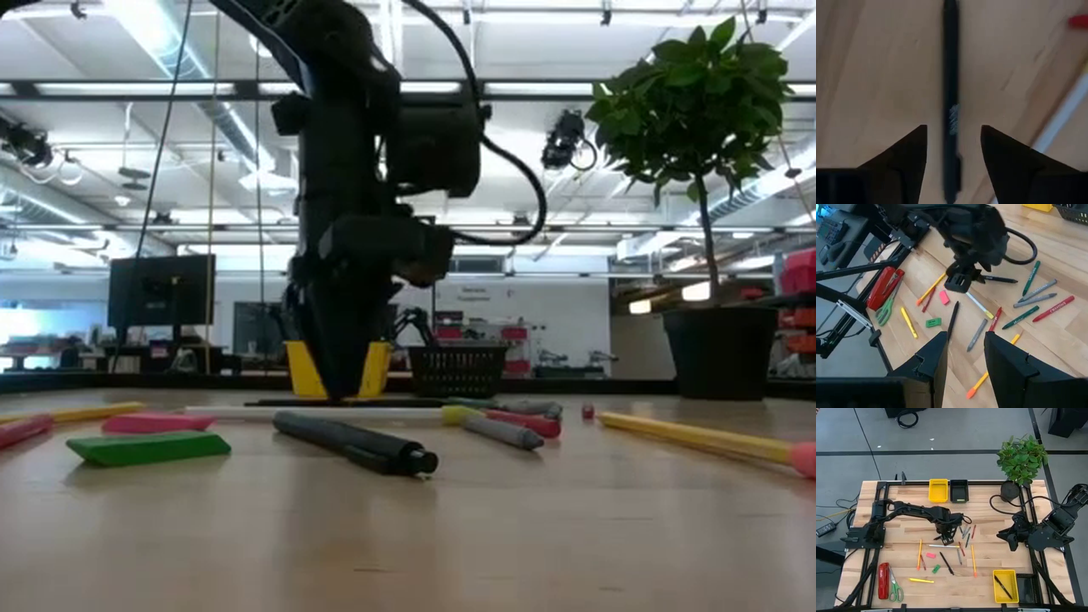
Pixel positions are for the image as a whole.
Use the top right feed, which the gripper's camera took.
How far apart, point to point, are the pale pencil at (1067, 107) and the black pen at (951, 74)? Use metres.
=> 0.083 metres
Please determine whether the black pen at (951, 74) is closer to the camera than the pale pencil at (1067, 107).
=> yes
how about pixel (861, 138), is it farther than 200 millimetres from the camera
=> no
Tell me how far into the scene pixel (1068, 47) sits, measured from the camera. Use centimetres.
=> 11.5 centimetres
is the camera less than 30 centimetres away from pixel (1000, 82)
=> yes
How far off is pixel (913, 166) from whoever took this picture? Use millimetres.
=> 70 millimetres
